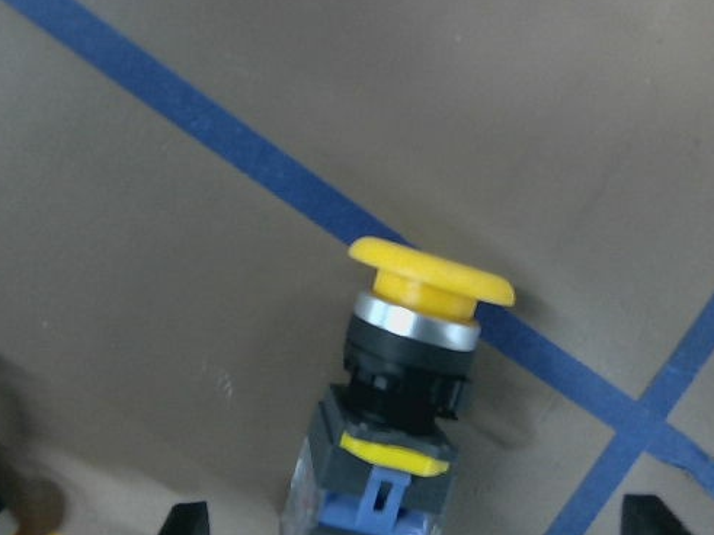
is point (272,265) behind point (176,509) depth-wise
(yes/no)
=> yes
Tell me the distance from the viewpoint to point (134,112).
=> 6.4 in
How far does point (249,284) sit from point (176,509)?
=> 2.2 in
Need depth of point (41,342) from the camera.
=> 6.4 in
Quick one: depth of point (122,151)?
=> 6.4 in
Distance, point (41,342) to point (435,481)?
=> 3.9 in
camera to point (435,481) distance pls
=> 5.9 in
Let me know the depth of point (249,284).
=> 6.7 in
